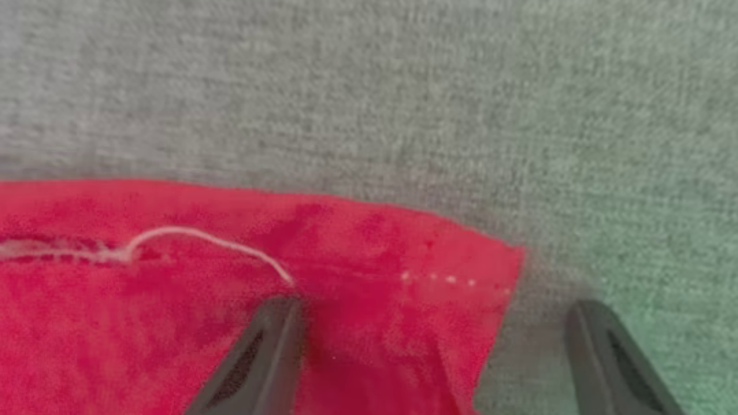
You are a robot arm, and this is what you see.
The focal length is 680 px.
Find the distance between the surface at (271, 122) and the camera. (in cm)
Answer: Depth: 10 cm.
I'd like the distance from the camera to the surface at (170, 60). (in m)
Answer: Depth: 0.10 m.
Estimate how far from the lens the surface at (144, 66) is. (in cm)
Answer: That's 10 cm.
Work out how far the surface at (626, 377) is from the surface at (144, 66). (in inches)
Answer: About 3 in.
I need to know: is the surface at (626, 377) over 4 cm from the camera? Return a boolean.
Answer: true
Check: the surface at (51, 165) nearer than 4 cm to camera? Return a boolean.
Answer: false
